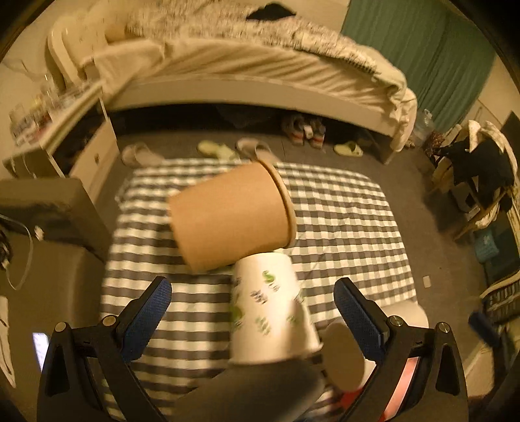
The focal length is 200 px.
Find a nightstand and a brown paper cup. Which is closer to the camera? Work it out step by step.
Nightstand: pixel (87, 155), depth: about 62.6 cm
Brown paper cup: pixel (237, 214), depth: about 14.1 cm
Compare the depths: 14.1 < 62.6
Closer: brown paper cup
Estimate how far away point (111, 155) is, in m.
0.833
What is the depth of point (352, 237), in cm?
23.2
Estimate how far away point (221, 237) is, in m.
0.141
